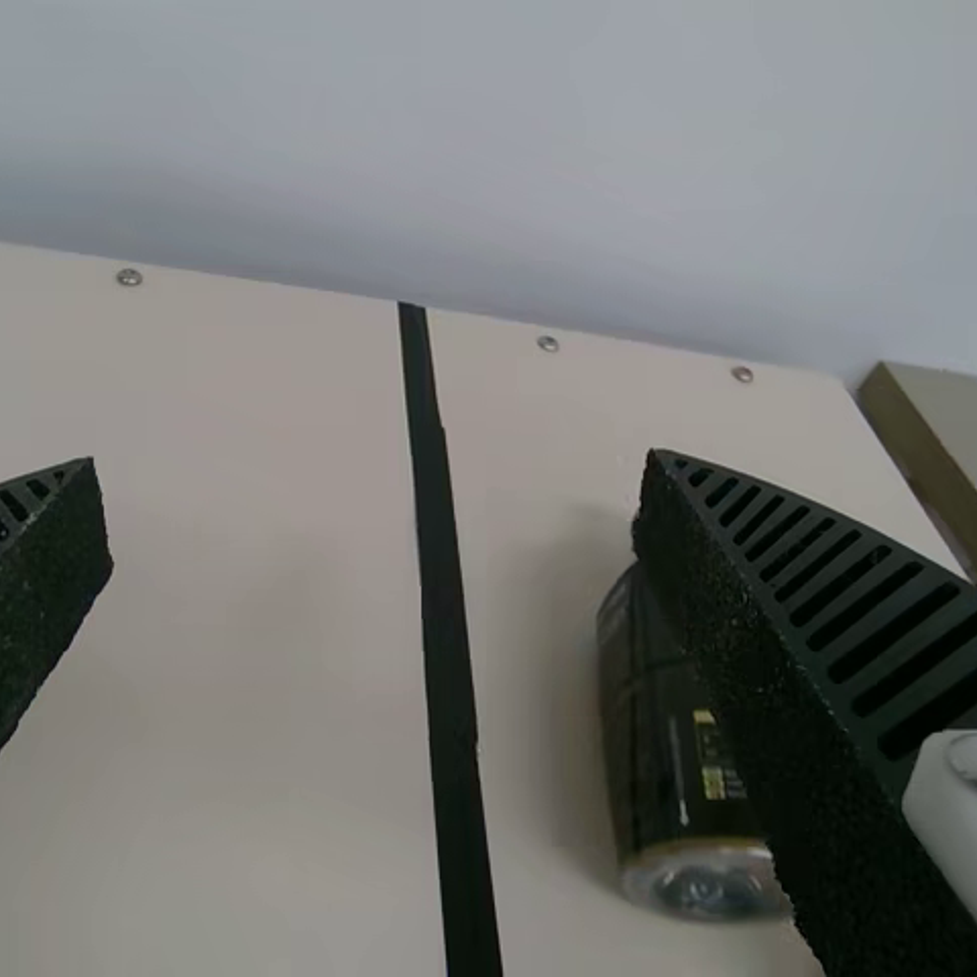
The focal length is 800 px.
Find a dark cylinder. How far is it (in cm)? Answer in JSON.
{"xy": [666, 754], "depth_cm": 25.8}
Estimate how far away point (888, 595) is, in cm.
8.1
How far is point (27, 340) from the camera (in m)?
0.41
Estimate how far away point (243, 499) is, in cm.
36.7
